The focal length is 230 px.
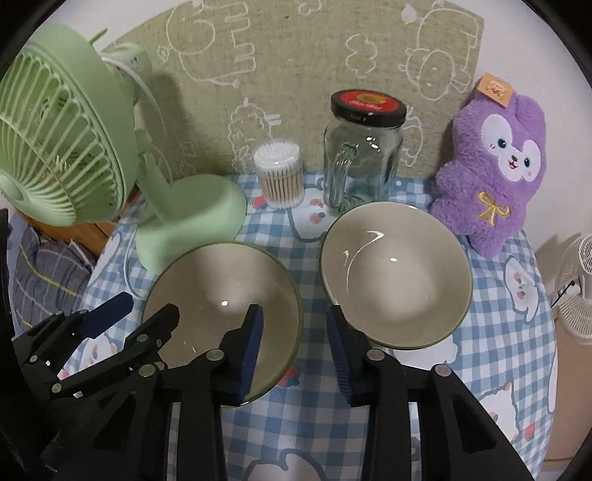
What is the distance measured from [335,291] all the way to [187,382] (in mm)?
114

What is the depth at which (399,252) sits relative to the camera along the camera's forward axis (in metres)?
0.196

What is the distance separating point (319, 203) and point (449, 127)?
8.42 inches

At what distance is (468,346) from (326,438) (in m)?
0.166

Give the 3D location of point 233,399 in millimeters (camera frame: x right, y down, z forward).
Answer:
(-21, 50, 65)

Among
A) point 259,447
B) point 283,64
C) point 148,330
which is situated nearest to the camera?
point 148,330

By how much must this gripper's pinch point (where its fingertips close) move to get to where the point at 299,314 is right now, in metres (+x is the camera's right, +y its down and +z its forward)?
(0.002, 0.002, 0.013)

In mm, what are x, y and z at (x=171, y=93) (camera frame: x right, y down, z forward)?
(-167, -219, 218)

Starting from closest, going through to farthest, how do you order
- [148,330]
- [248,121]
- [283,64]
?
[148,330] → [283,64] → [248,121]

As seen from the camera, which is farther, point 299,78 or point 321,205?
point 321,205

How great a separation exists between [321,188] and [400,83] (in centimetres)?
17.9

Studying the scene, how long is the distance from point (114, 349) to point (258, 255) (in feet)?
0.741

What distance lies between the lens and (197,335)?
0.177 m

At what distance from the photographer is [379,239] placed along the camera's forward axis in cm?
19.6

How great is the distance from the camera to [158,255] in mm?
245

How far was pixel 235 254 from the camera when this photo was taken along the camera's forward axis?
0.179m

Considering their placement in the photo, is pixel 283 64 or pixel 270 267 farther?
pixel 283 64

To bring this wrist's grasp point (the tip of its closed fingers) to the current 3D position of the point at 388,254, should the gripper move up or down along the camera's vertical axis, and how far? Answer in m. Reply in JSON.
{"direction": "up", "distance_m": 0.036}

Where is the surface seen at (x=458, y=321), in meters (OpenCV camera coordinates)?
(0.116, 0.047, 0.125)

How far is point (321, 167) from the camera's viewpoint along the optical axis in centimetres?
31.4

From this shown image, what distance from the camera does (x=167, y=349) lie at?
0.151 metres

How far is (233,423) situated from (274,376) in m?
0.097

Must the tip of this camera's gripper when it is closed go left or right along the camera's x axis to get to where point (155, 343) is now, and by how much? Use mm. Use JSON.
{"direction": "left", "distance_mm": 84}

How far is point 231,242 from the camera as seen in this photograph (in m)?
0.180

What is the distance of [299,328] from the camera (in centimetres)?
13.7

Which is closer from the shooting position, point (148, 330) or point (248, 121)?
point (148, 330)

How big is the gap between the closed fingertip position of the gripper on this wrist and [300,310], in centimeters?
1.4
